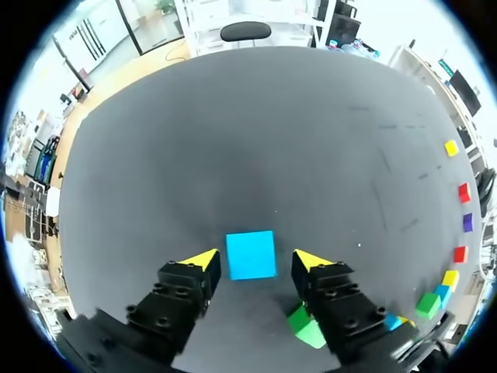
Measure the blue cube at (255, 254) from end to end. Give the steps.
Real span ≈ 2.9 cm
Edges: (227, 257), (275, 253)
Span in the image = √((275 − 227)² + (257 − 253)²) = 48 px
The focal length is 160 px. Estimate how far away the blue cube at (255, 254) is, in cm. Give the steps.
Depth = focal length × real span ÷ span in the image = 160 × 2.9 ÷ 48 = 9.7 cm
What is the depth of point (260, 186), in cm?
13.8
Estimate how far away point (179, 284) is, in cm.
6.3
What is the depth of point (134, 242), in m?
0.12
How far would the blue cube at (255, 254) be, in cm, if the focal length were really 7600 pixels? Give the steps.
Depth = focal length × real span ÷ span in the image = 7600 × 2.9 ÷ 48 = 459.2 cm
